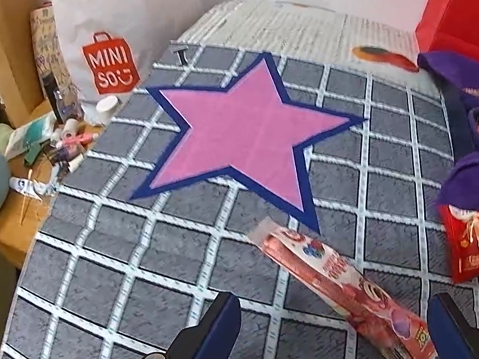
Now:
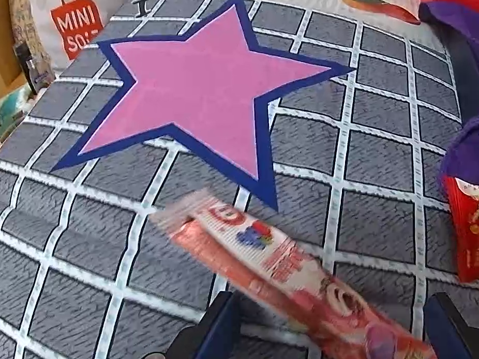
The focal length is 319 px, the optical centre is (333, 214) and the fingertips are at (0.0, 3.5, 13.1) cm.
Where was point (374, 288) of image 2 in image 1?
[392, 287]
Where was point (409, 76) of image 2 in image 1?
[411, 123]
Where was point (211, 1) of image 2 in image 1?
[244, 56]
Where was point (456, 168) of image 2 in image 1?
[449, 198]
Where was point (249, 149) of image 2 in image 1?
[293, 187]
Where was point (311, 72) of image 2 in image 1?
[334, 123]
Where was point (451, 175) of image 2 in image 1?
[445, 204]
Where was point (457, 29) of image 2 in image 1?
[450, 80]
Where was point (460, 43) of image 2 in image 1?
[452, 89]
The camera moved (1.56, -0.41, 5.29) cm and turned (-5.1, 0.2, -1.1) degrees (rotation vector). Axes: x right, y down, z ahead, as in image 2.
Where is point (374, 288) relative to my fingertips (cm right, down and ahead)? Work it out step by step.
Match in image 1: (392, 287)
Lens distortion: small
Corrected for the turn = (392, 287) rotated by (5.1, -0.2, 1.1) degrees = (389, 259)
Shift in y = 259 - 288 = -29 px
Pixels from centre = 259 - 214 = 45 px
Depth = (focal length * move down - pixels from centre * move ahead) / shift = (319 * (-0.41) - 45 * 5.29) / (-29) = (-130.79 - 238.05) / (-29) = -368.84 / (-29) = 12.7 cm
Right of the camera = (x - centre x) * depth / focal length = (374 - 333) * 12.7 / 319 = 1.6 cm
Down from the camera = (y - centre y) * depth / focal length = (288 - 214) * 12.7 / 319 = 2.9 cm
Offset = (right, down, depth) - fingertips = (1.6, 2.9, 12.7) - (0.0, 3.5, 13.1) = (1.6, -0.6, -0.4) cm
Between the fingers? yes
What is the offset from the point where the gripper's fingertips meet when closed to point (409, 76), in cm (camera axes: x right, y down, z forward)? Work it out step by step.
Match in image 1: (411, 123)
Lens distortion: too large to triangulate
Depth by eye ~ 21.1 cm
Right of the camera ~ 5.5 cm
Down from the camera ~ -10.0 cm
Offset = (right, down, depth) - fingertips = (5.5, -10.0, 21.1) - (0.0, 3.5, 13.1) = (5.5, -13.5, 8.0) cm
Between the fingers? no
